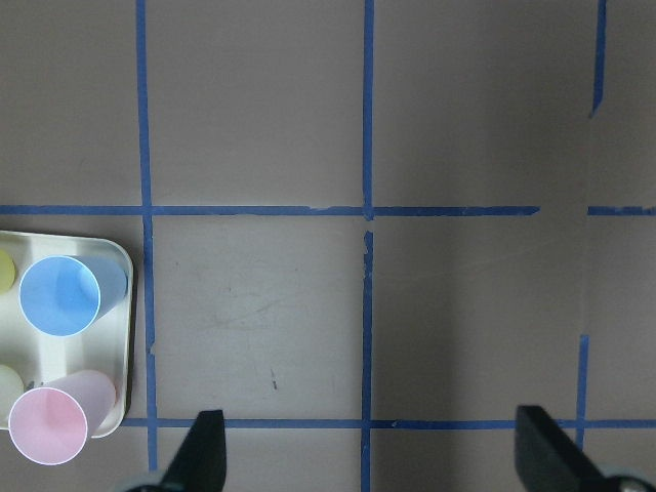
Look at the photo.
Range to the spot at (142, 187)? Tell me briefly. Around 20.3 inches.
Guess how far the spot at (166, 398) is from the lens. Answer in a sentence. The depth is 21.1 inches.
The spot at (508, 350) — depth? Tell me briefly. Close to 20.8 inches.
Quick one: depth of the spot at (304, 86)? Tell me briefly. Looks like 19.8 inches.
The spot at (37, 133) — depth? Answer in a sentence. The camera is 20.1 inches from the spot at (37, 133).
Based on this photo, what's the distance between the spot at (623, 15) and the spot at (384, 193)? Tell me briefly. ~12.2 inches
